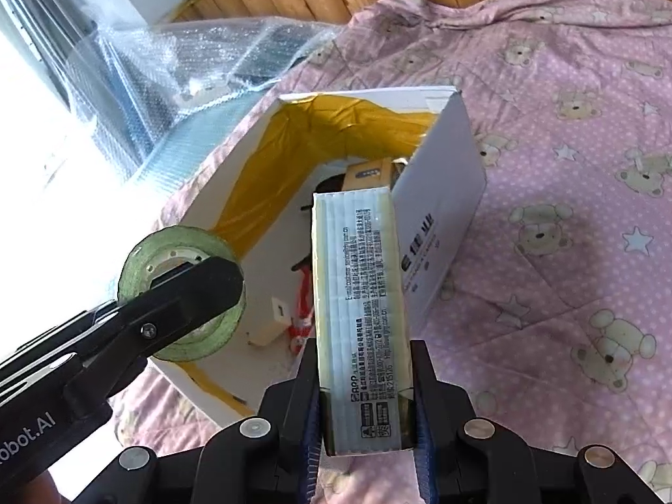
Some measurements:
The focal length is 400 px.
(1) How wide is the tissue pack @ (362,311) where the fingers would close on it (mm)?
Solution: That'd be about 23 millimeters.
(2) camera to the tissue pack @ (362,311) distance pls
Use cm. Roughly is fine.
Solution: Maybe 10 centimeters.
